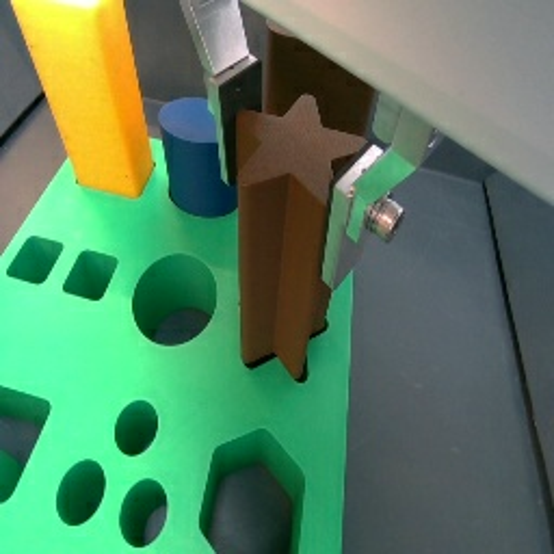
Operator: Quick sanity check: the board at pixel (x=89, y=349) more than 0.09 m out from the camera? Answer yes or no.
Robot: Yes.
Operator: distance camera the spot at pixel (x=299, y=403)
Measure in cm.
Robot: 18.6 cm from the camera.
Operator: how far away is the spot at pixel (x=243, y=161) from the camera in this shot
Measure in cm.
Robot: About 15.1 cm.
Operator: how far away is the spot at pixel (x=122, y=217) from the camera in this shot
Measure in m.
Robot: Roughly 0.239 m.
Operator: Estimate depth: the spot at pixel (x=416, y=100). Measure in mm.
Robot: 69 mm from the camera.
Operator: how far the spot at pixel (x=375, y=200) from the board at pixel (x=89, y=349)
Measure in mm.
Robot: Roughly 168 mm in a straight line.
